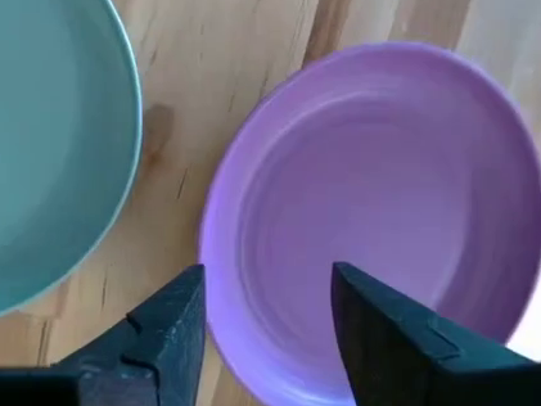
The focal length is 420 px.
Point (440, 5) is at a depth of 241mm.
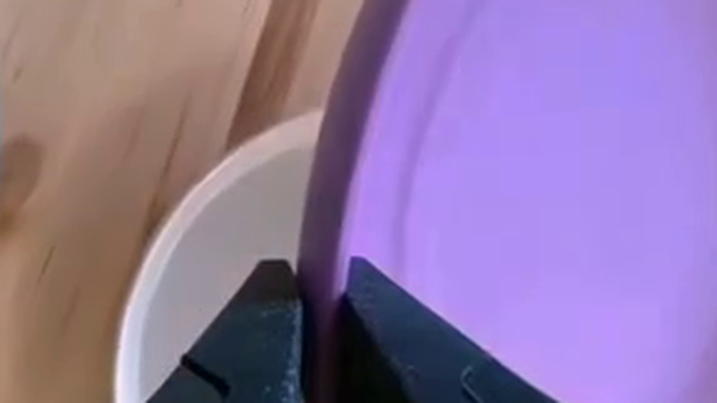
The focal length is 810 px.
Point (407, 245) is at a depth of 132mm.
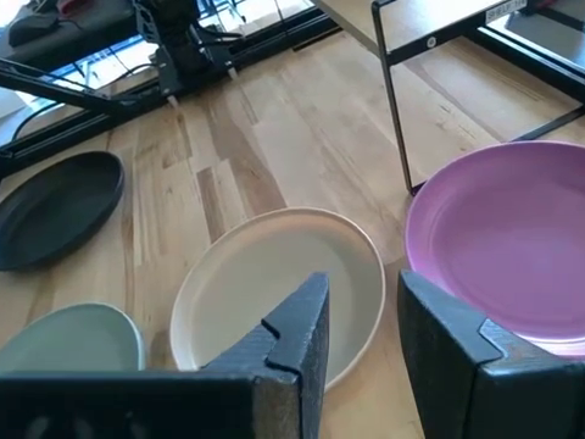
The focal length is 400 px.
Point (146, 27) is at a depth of 604mm.
